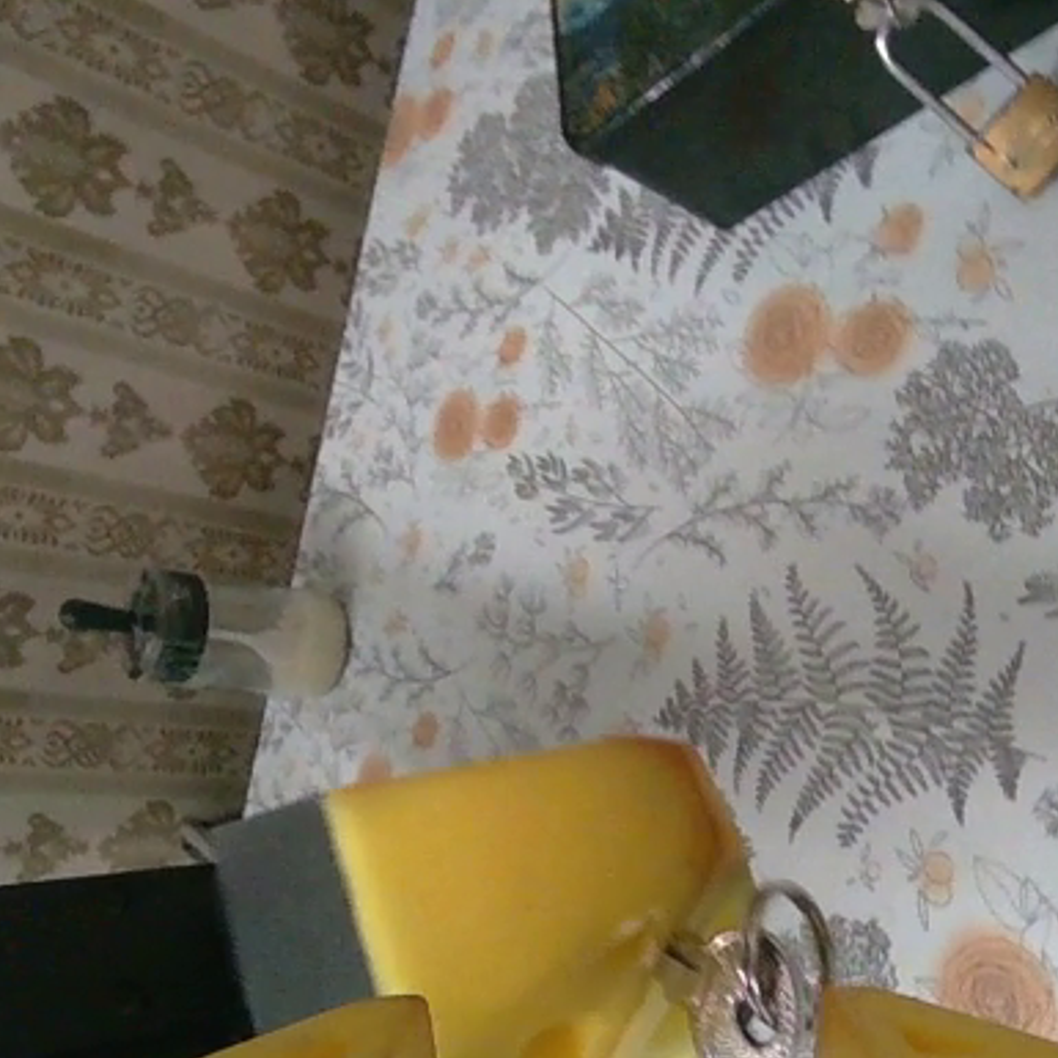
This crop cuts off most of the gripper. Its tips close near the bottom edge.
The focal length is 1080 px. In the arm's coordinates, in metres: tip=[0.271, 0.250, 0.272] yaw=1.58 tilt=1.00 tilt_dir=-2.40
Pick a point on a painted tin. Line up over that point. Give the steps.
Painted tin: at (743, 86)
Spot straight below the gripper: (746, 1024)
Offset right in the image ≈ -0.119 m
Offset up in the image ≈ 0.280 m
Image right, in the arm's axes = (cos(yaw), sin(yaw)) = (cos(1.58), sin(1.58)) = (-0.009, 1.000)
Image up, in the arm's axes = (-sin(yaw), cos(yaw)) = (-1.000, -0.009)
Move = offset right * image right + offset up * image up = -0.119 * (-0.009, 1.000) + 0.280 * (-1.000, -0.009) = (-0.279, -0.122) m
Target = tip + move = (0.271, 0.250) + (-0.279, -0.122) = (-0.008, 0.128) m
Distance to move = sqrt((-0.279)^2 + (-0.122)^2) = 0.305 m
Lined up to begin with (within 0.02 m)? 0.305 >= 0.02, so no
